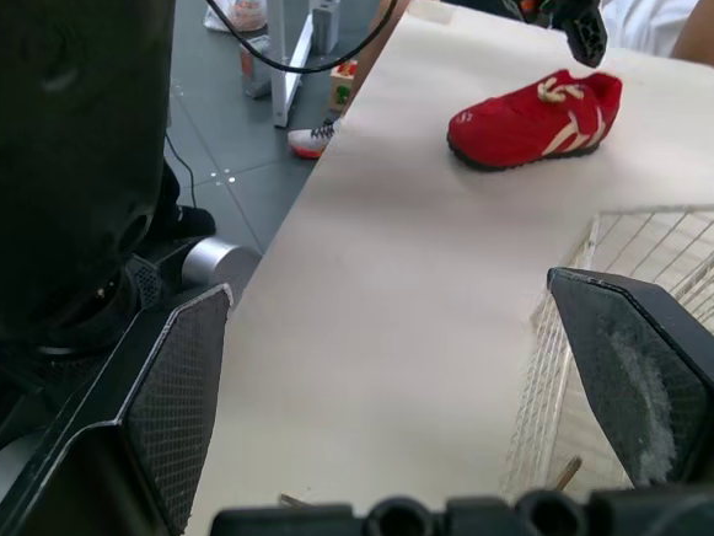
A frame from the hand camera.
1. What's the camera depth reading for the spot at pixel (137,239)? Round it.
~30 cm
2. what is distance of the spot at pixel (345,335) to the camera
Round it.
~32 cm
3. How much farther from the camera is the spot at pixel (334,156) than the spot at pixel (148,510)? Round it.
~36 cm
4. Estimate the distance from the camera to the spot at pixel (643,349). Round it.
~7 cm
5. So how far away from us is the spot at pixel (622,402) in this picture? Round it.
~8 cm
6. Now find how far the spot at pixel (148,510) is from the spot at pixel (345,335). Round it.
~25 cm
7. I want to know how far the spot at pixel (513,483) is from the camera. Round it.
~26 cm
